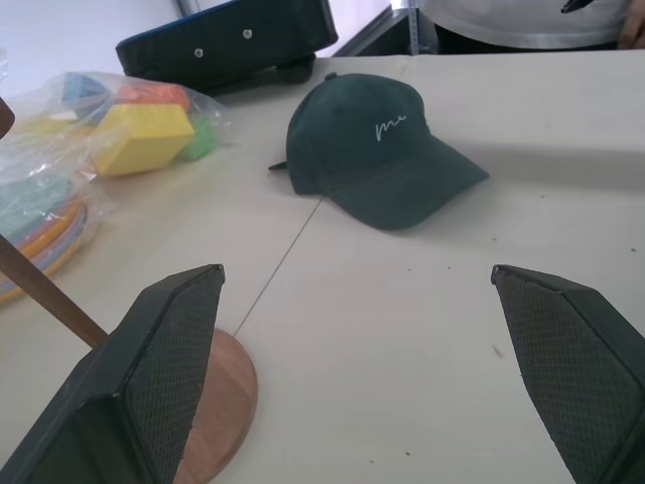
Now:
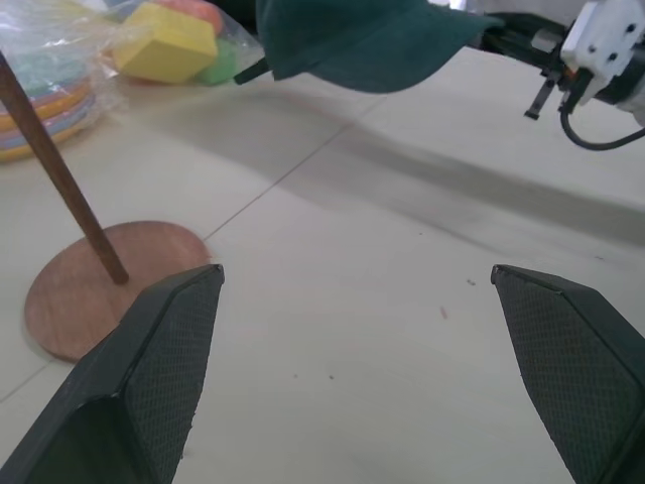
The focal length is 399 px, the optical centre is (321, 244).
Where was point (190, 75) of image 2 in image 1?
[172, 158]
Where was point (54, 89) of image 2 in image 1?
[47, 218]
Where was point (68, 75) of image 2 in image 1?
[56, 198]
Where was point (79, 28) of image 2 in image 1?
[56, 147]
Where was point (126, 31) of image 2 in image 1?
[102, 138]
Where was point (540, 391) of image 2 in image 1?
on the gripper
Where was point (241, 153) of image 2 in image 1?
[244, 229]
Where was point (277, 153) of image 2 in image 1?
[280, 220]
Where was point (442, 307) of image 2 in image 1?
[493, 350]
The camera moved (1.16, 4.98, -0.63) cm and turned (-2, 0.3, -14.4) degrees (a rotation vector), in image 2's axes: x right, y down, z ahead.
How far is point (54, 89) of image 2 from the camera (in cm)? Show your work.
In image 1: (47, 218)
Lens distortion: small
Without the rotation = (47, 218) rotated by (2, -0.3, 14.4) degrees = (59, 136)
Parallax in y = 136 - 89 = 47 px
Pixels from centre = 136 - 244 = -108 px
Depth = (focal length × move down - pixels from centre × move ahead) / parallax = (399 × 4.98 - (-108) × (-0.63)) / 47 = (1987.02 - 68.04) / 47 = 1918.98 / 47 = 40.8 cm
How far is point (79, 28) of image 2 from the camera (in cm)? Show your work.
In image 1: (56, 147)
Lens distortion: small
Without the rotation = (56, 147) rotated by (2, -0.3, 14.4) degrees = (85, 68)
Parallax in y = 68 - 28 = 40 px
Pixels from centre = 68 - 244 = -176 px
Depth = (focal length × move down - pixels from centre × move ahead) / parallax = (399 × 4.98 - (-176) × (-0.63)) / 40 = (1987.02 - 110.88) / 40 = 1876.14 / 40 = 46.9 cm
